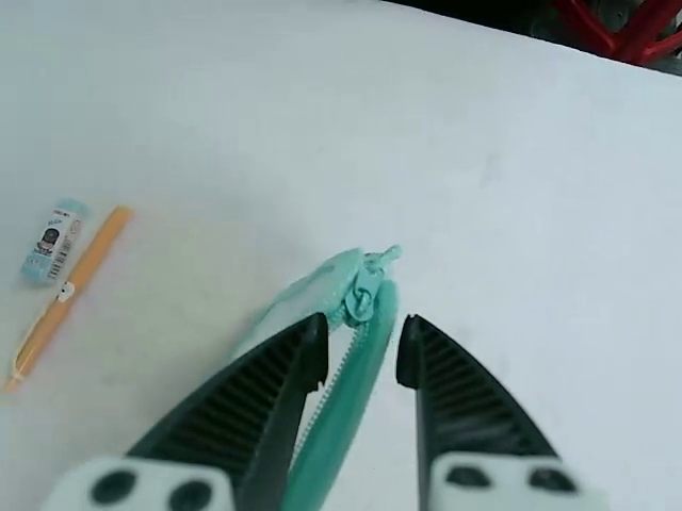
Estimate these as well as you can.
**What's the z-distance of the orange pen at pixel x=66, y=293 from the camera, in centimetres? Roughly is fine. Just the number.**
30

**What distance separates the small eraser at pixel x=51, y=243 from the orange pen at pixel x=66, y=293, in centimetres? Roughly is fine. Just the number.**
3

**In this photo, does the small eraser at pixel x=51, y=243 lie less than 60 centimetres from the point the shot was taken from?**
Yes.

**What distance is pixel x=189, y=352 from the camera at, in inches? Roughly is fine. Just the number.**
12

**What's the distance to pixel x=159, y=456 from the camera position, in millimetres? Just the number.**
83

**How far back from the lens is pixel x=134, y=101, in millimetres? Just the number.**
334

